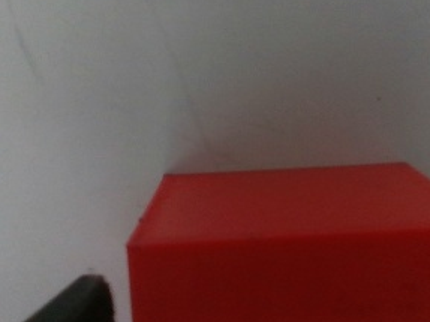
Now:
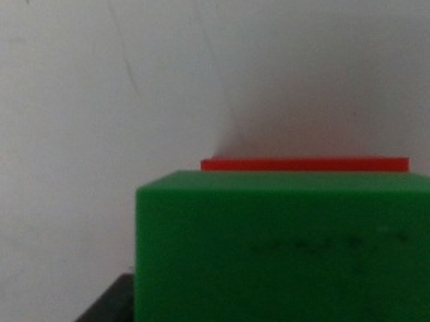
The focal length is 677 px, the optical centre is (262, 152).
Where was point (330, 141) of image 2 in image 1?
[342, 141]
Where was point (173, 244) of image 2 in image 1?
moved
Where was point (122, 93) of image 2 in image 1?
[16, 80]
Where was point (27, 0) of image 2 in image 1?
out of view
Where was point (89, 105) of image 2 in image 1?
out of view
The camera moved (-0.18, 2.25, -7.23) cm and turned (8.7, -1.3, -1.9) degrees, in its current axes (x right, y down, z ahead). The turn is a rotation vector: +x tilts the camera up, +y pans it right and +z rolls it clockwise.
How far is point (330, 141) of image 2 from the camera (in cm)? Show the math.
In image 1: (342, 141)
Lens distortion: small
With the camera's turn undone = (342, 141) rotated by (-8.7, 1.3, 1.9) degrees = (357, 247)
Shift in y = 247 - 141 = 106 px
Pixels from centre = 247 - 152 = 95 px
Depth = (focal length * move down - pixels from centre * move ahead) / shift = (677 * 2.25 - 95 * (-7.23)) / 106 = (1523.25 - (-686.85)) / 106 = 2210.1 / 106 = 20.8 cm
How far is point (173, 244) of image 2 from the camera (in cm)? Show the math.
In image 1: it moved, so can't triangulate
Estimated depth ~ 10.0 cm
